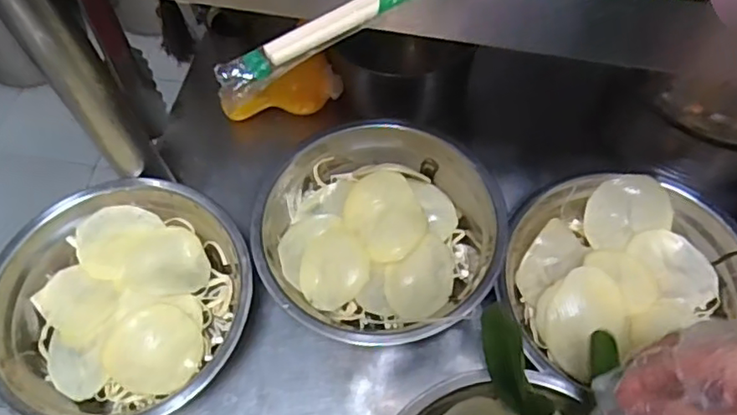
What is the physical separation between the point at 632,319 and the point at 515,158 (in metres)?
0.20

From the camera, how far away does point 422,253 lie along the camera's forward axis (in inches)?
18.37

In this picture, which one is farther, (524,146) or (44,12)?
(524,146)

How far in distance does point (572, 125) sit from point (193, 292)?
1.267 ft

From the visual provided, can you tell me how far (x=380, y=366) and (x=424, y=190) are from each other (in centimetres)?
15.2

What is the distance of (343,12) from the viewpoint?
240 millimetres

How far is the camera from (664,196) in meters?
0.47

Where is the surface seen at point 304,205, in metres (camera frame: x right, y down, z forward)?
(-0.053, -0.002, 0.507)

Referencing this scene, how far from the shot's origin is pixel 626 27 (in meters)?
0.50

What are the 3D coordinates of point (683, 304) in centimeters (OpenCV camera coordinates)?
(23.8, 7.3, 44.7)

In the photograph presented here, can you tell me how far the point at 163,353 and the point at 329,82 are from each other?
0.891 feet

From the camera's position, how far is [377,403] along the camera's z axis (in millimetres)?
450

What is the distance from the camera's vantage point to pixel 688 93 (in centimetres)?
50.4

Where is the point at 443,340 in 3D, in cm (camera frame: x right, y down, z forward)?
(6.0, 10.6, 47.5)

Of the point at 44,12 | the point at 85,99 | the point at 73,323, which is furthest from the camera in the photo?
the point at 73,323

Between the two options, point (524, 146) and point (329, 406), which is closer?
point (329, 406)

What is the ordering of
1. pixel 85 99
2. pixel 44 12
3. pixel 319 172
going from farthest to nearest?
pixel 319 172
pixel 85 99
pixel 44 12

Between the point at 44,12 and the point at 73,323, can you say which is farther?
the point at 73,323

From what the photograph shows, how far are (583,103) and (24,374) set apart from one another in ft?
1.77

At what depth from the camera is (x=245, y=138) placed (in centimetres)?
58.7

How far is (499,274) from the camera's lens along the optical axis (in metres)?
0.44

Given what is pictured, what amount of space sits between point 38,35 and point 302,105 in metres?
0.24

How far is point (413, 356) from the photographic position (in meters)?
0.47
